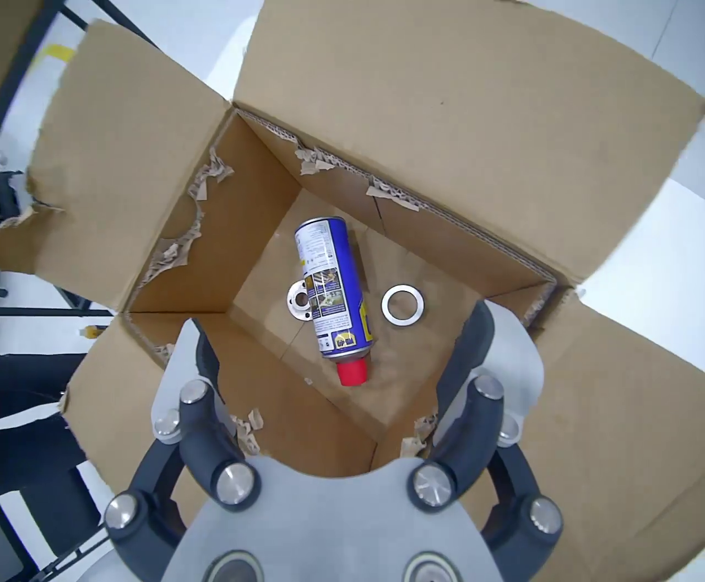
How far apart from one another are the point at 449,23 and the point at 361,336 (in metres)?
0.265

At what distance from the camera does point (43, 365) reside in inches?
26.49

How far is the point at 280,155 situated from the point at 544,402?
0.307 meters

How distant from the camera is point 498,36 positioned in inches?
5.53

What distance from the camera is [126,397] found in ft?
0.776

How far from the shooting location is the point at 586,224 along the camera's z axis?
5.55 inches

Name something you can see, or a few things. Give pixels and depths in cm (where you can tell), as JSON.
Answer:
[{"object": "spray can", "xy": [334, 287], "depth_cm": 29.2}, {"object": "flange", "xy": [297, 301], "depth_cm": 37.1}, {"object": "ring", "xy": [402, 306]}]

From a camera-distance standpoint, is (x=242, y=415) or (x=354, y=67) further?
(x=242, y=415)

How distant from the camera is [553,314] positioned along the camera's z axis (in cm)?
15.7

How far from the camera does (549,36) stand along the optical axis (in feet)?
0.429

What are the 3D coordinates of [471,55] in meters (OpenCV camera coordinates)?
(0.080, -0.148, 0.148)

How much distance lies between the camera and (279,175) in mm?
322

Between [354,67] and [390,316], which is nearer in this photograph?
[354,67]

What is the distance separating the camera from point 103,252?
0.236 meters

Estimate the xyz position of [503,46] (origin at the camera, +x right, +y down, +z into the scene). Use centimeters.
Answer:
(9.6, -14.9, 14.1)

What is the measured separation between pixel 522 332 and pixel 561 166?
0.405 ft

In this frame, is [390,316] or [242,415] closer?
[242,415]

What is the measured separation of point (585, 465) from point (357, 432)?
9.40 inches
